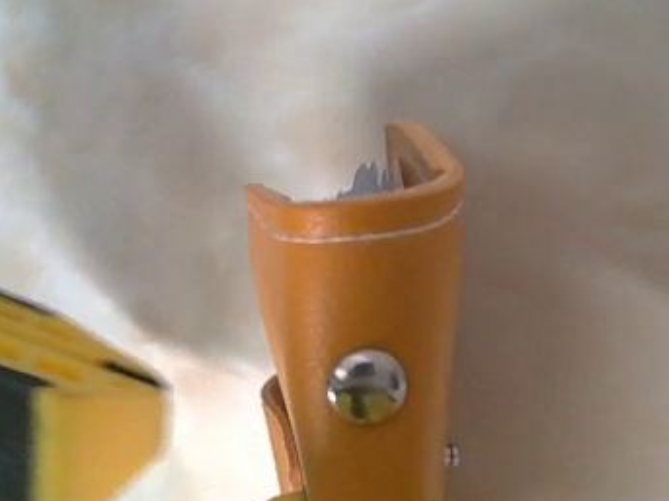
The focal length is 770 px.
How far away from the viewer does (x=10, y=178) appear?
0.848ft

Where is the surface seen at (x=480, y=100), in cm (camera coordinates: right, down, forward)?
(2.6, -2.7, 13.5)

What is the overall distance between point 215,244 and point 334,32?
0.206 feet

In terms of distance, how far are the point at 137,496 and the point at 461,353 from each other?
135 millimetres

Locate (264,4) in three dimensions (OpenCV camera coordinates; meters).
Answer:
(-0.015, -0.053, 0.167)

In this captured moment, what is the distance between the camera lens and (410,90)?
14.5 cm

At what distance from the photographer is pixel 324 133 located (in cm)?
16.1

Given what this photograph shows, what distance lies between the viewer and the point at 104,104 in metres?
0.215

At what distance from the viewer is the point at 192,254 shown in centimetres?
19.8

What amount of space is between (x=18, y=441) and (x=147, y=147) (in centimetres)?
8.8

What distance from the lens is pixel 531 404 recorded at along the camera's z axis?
13.7 centimetres

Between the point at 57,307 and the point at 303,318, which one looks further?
the point at 57,307

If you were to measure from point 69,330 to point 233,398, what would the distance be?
0.043 metres

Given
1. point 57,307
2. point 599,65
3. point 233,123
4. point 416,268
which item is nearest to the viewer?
point 416,268

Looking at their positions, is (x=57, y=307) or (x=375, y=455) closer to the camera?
(x=375, y=455)

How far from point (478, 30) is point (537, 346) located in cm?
5.6

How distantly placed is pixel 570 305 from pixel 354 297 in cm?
7.7

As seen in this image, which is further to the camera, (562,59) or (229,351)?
(229,351)

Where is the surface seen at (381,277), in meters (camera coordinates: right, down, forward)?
(0.004, 0.002, 0.062)

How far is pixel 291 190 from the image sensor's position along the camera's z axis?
0.170 metres

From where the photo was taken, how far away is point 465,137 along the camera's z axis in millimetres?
138

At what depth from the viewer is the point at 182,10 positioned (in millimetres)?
186

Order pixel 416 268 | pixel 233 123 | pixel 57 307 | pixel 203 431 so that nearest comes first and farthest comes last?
pixel 416 268 → pixel 233 123 → pixel 203 431 → pixel 57 307
